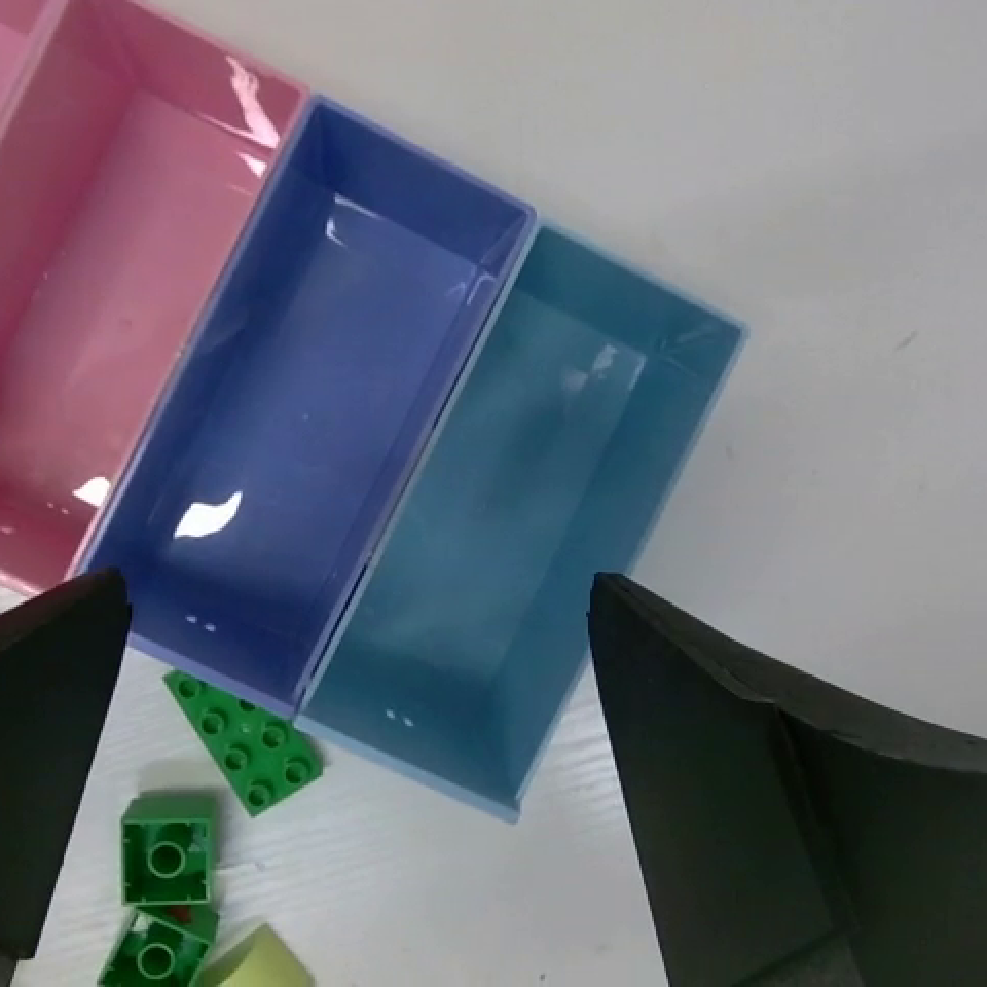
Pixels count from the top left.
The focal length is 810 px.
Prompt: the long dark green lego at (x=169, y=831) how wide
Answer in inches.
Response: 1.3in

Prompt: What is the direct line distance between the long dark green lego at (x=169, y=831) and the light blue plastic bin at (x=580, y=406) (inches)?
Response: Around 8.6in, point to point.

